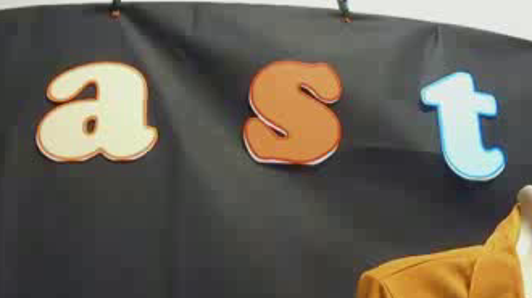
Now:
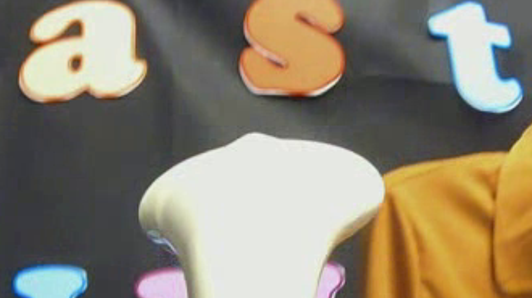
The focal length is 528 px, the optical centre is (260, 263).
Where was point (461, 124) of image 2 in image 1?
[447, 192]
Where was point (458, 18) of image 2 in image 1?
[448, 88]
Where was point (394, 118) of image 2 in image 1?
[385, 187]
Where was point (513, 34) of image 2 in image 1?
[499, 103]
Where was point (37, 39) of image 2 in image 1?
[54, 98]
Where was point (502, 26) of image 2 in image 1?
[489, 96]
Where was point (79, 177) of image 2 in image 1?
[92, 236]
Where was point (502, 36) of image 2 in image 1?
[489, 105]
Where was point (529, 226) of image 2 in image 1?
out of view
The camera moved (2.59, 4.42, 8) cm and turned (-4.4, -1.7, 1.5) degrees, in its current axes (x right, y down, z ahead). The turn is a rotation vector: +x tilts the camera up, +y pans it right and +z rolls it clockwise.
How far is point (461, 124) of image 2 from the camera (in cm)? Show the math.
In image 1: (447, 192)
Lens distortion: too large to triangulate
Depth ≈ 96.7 cm
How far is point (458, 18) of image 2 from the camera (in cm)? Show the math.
In image 1: (448, 88)
Lens distortion: too large to triangulate
Depth ≈ 95.9 cm
